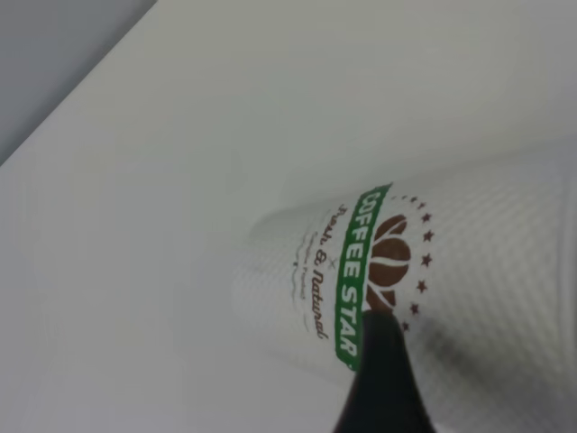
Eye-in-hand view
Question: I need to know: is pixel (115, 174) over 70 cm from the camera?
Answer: Nope.

